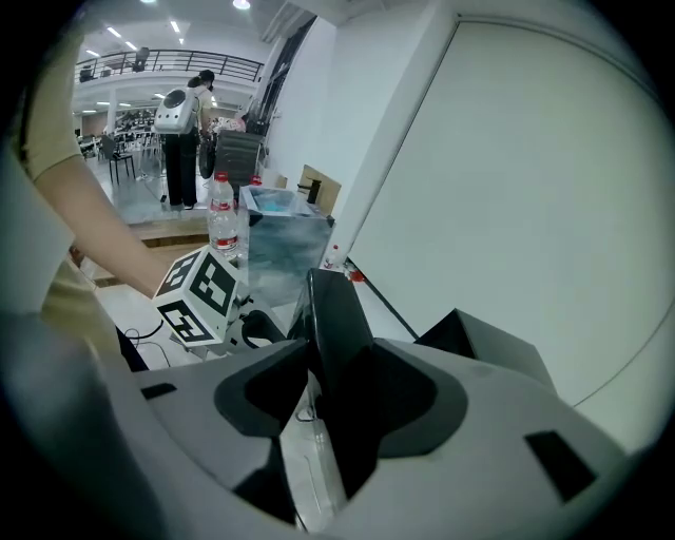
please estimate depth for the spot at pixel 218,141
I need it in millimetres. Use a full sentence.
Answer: The spot at pixel 218,141 has a depth from the camera of 1206 millimetres.
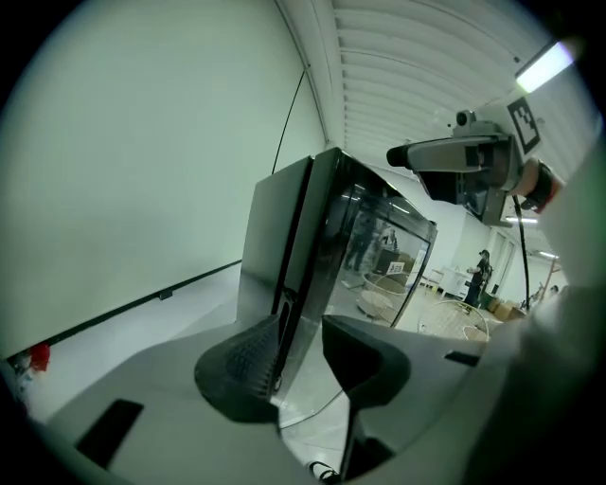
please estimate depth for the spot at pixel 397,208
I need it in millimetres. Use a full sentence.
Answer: The spot at pixel 397,208 has a depth from the camera of 166 millimetres.
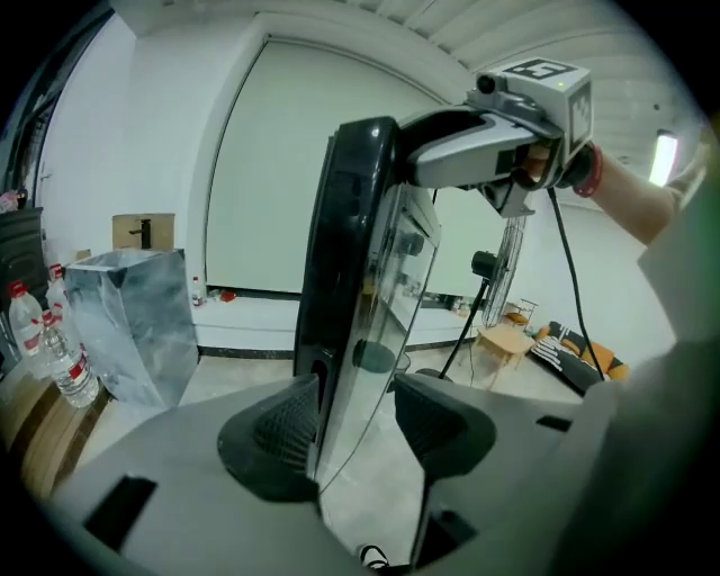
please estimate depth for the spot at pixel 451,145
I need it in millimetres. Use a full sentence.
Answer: The spot at pixel 451,145 has a depth from the camera of 78 millimetres.
